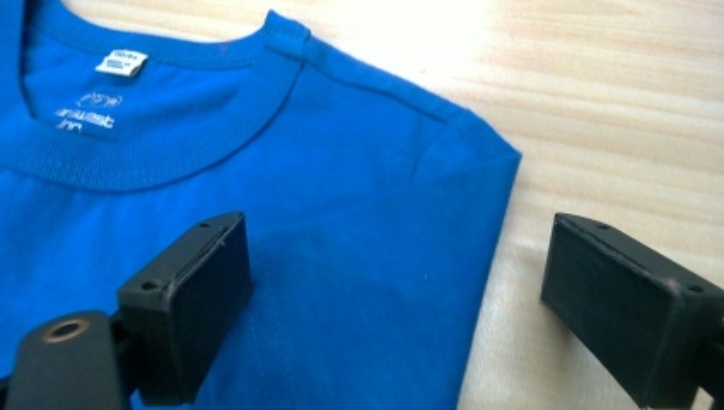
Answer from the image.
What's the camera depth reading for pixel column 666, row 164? roughly 119 mm
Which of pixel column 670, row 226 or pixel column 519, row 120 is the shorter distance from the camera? pixel column 670, row 226
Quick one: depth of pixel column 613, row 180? roughly 117 mm
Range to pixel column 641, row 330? roughly 62 mm
